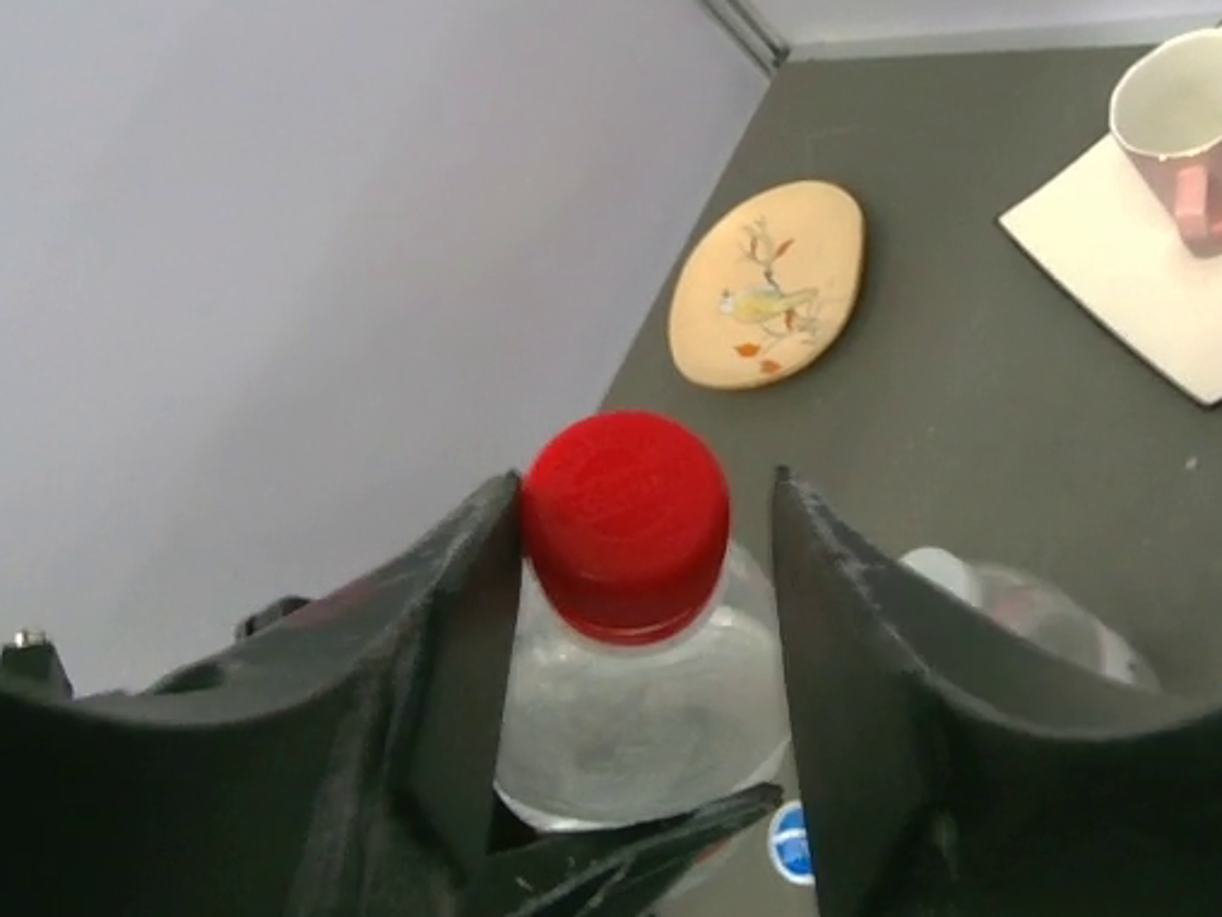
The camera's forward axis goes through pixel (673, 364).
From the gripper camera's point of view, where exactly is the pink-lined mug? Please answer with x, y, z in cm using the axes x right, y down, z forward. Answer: (30.3, -14.6, 53.8)
